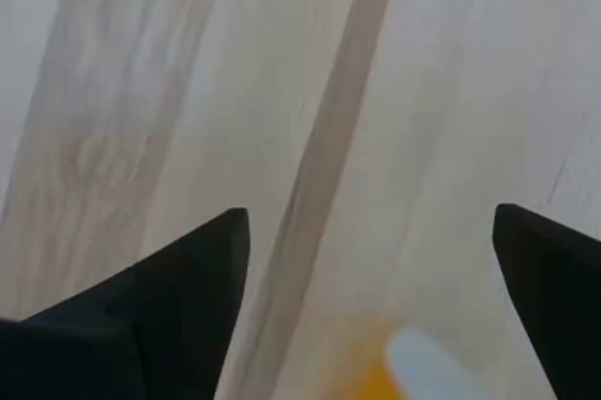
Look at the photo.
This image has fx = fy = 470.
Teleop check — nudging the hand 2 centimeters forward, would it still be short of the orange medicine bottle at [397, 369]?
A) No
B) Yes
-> B)
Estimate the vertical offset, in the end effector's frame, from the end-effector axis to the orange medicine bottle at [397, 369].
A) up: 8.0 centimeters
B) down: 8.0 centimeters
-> B)
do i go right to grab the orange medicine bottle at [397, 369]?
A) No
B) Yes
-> B)
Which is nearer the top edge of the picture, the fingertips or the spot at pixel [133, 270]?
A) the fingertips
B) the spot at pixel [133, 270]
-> A)
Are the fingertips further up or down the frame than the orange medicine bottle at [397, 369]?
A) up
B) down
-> A)
